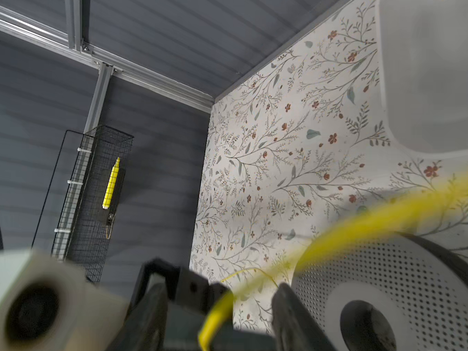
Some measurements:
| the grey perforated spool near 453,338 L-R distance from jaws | right: 18.3 cm |
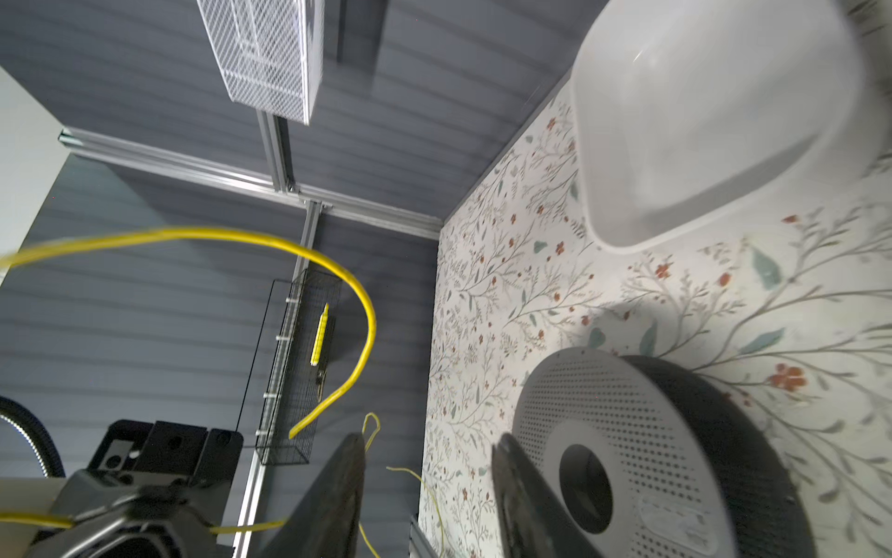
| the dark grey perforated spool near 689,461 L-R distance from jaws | right: 14.7 cm |
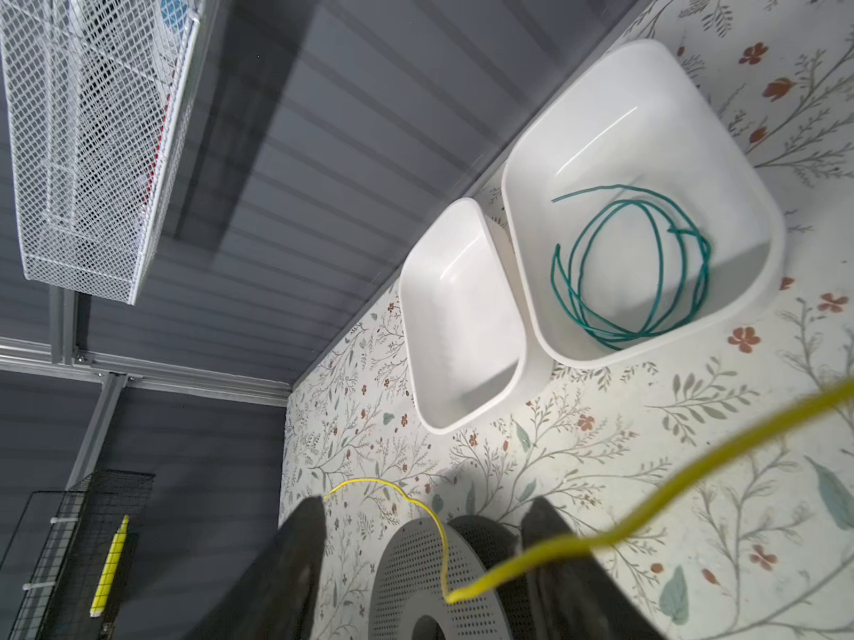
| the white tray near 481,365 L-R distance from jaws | right: 7.0 cm |
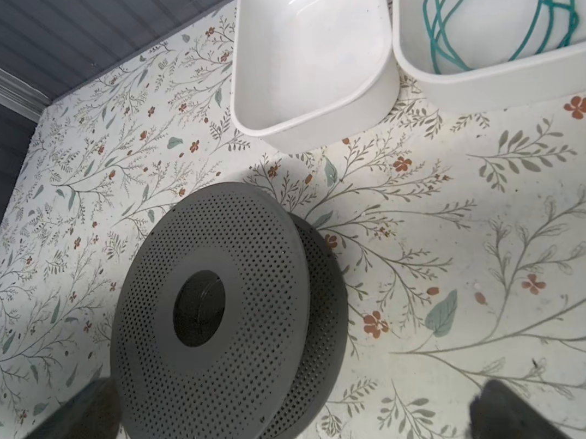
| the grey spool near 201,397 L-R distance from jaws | left: 6.3 cm |
